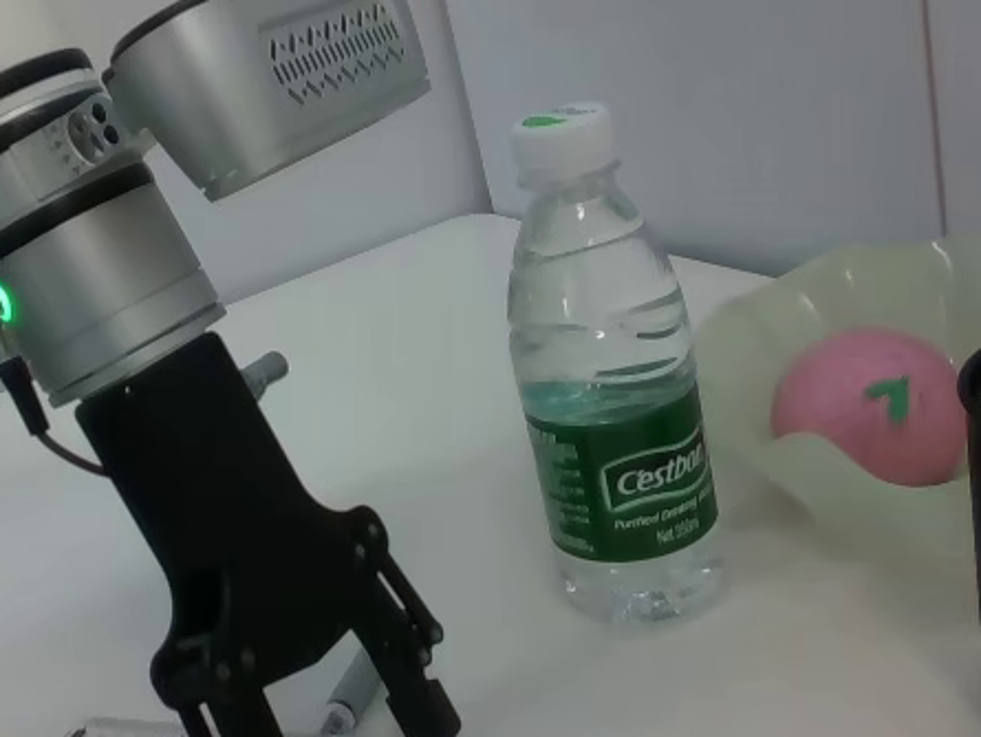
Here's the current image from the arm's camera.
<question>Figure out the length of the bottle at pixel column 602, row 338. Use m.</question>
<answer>0.179 m</answer>
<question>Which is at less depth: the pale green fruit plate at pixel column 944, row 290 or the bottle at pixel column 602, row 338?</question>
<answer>The bottle</answer>
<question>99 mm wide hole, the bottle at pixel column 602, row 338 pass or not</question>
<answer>Yes</answer>
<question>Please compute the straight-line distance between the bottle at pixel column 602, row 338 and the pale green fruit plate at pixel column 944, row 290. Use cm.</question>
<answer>22.1 cm</answer>
